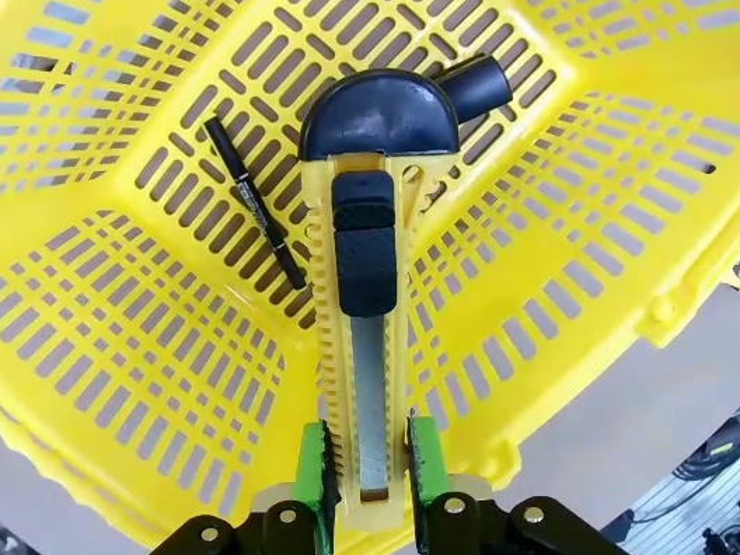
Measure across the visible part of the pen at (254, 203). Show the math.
True size ≈ 12.4 cm
Opposite edges: (210, 120), (299, 287)
Apparent size = √((299 − 210)² + (287 − 120)²) = 189 px
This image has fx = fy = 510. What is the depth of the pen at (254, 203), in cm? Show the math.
Depth = focal length × true size ÷ apparent size = 510 × 12.4 ÷ 189 = 33.5 cm
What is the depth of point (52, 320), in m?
0.225
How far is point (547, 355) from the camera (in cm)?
18.0
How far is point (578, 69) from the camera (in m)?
0.278
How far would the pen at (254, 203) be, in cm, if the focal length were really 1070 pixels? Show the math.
Depth = focal length × true size ÷ apparent size = 1070 × 12.4 ÷ 189 = 70.2 cm
